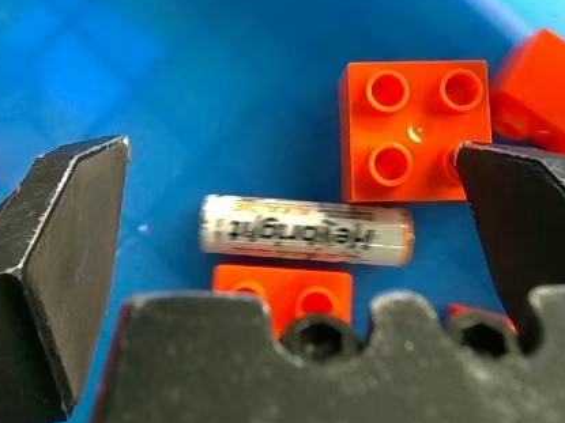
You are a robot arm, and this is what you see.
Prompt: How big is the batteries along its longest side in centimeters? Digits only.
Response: 4.7

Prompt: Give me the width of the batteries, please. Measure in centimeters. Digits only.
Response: 1.3

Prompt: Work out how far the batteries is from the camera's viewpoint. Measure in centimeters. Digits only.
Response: 11.8

